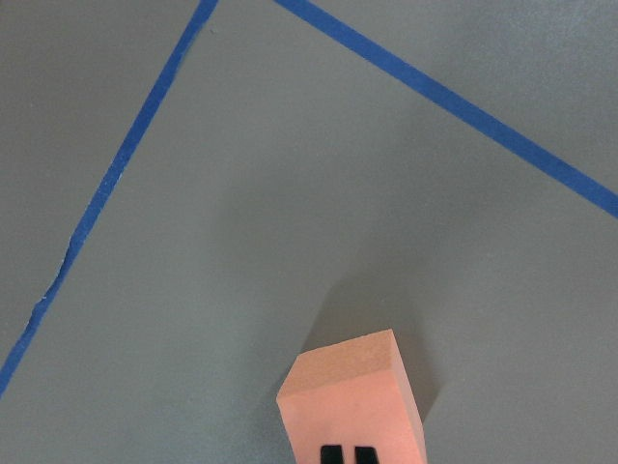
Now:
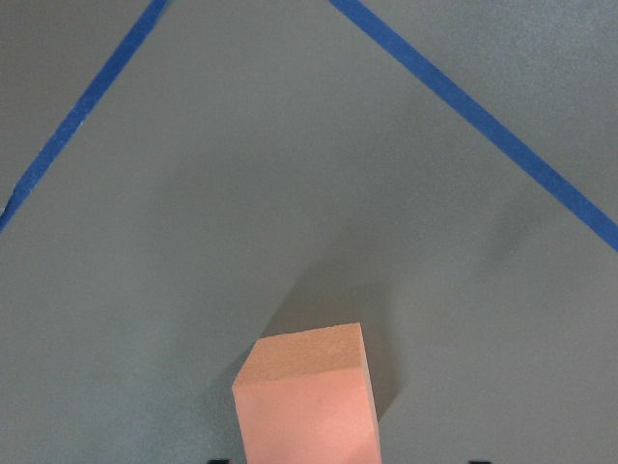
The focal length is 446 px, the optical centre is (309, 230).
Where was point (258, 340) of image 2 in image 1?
[298, 355]
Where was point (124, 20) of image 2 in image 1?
[146, 80]
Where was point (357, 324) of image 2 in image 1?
[389, 330]
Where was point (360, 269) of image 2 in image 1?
[386, 277]
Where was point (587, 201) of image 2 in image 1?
[600, 185]
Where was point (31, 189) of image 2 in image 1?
[83, 240]
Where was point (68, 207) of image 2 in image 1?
[116, 251]
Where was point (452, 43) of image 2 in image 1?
[444, 55]
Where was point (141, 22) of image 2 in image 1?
[161, 80]
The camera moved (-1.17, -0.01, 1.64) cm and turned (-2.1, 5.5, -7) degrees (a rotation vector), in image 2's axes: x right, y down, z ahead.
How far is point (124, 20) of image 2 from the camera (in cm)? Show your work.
Same point in image 1: (146, 80)
Lens distortion: small
Corrected for the turn = (146, 80) rotated by (2.1, -5.5, 7) degrees = (115, 33)
Shift in y = 33 - 20 = 13 px
Pixels from centre = 33 - 230 = -197 px
Depth = (focal length * move down - pixels from centre * move ahead) / shift = (446 * (-0.01) - (-197) * 1.64) / 13 = (-4.46 - (-323.08)) / 13 = 318.62 / 13 = 24.5 cm
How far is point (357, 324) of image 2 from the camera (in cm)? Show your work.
Same point in image 1: (389, 330)
Lens distortion: small
Corrected for the turn = (389, 330) rotated by (2.1, -5.5, 7) degrees = (334, 318)
Shift in x = 334 - 357 = -23 px
Pixels from centre = 334 - 309 = 25 px
Depth = (focal length * move right - pixels from centre * move ahead) / shift = (446 * (-1.17) - 25 * 1.64) / (-23) = (-521.82 - 41) / (-23) = -562.82 / (-23) = 24.5 cm
